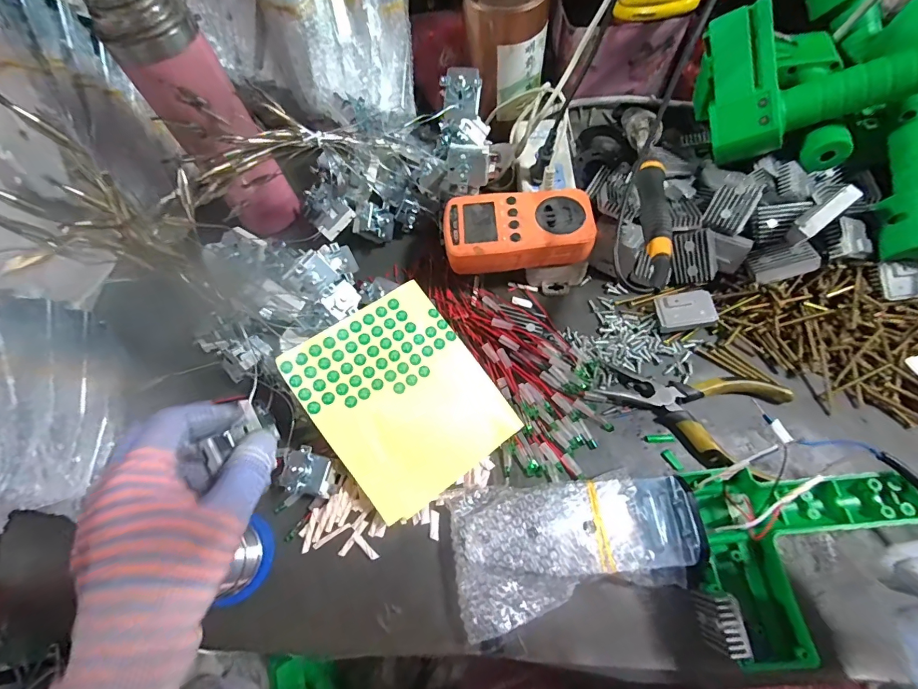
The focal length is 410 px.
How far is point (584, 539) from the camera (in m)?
0.269
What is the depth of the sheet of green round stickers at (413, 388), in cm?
32.9
